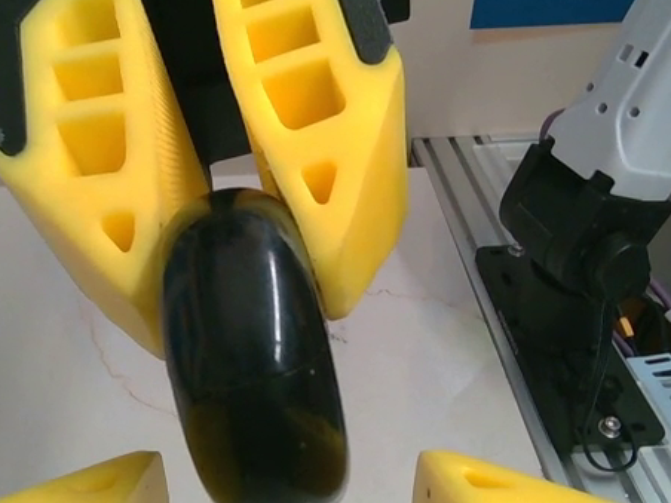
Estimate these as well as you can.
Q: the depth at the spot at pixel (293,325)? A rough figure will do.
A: Roughly 7 cm.
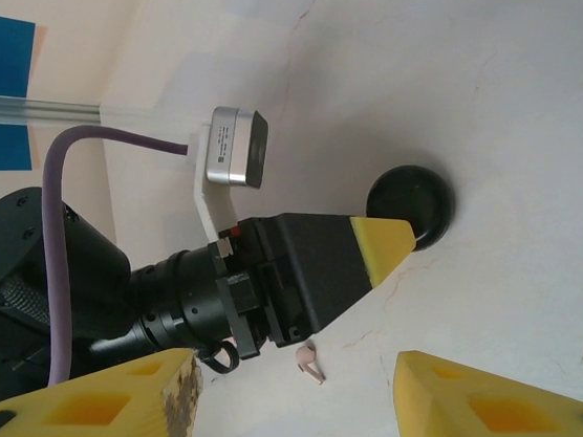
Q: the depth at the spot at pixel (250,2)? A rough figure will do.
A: Roughly 38 cm.
